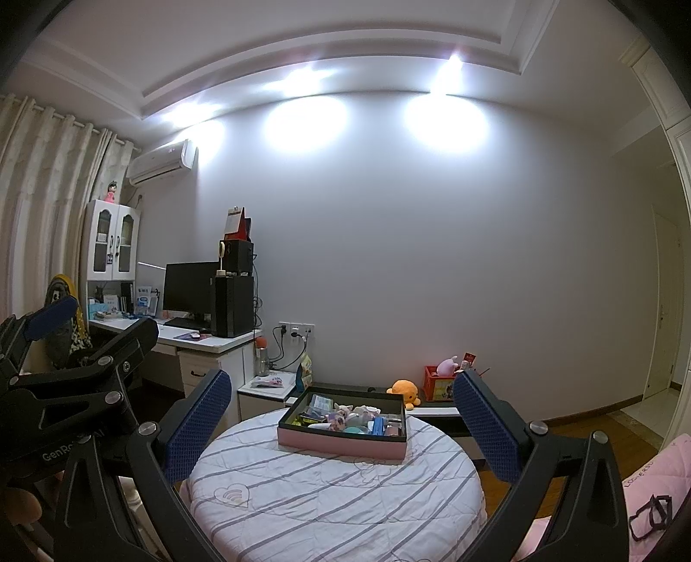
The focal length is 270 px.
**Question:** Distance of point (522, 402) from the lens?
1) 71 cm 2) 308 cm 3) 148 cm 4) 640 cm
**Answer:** 3) 148 cm

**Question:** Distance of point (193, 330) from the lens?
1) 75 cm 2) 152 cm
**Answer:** 2) 152 cm

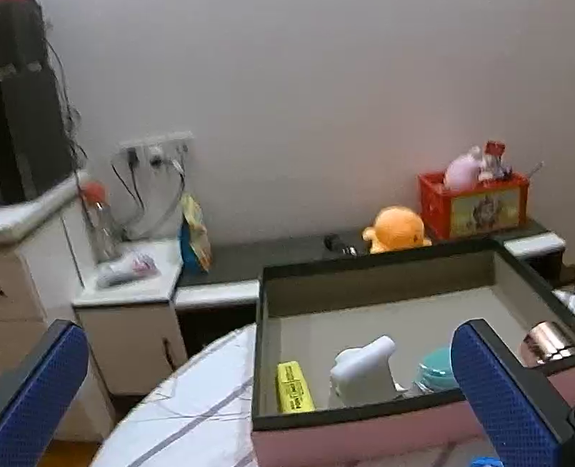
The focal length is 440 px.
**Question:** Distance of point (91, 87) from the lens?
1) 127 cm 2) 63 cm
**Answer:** 1) 127 cm

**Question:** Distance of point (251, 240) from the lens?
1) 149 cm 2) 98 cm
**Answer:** 1) 149 cm

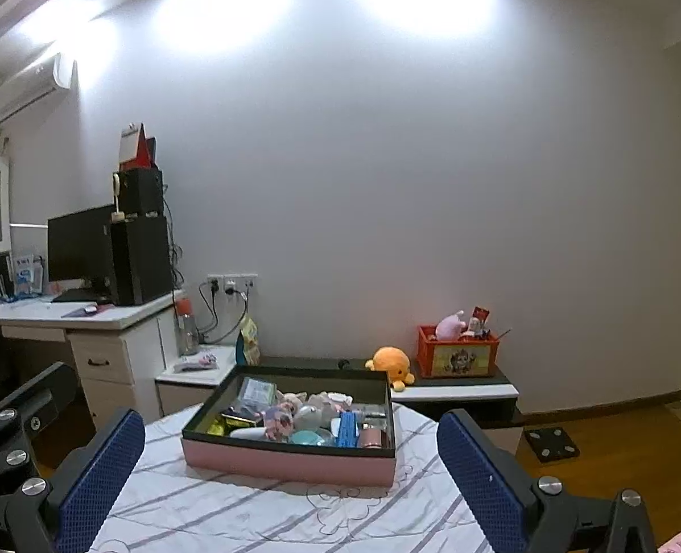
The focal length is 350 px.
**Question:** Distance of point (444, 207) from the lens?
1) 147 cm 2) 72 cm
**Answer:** 1) 147 cm

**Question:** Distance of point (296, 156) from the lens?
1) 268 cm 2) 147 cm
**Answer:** 2) 147 cm

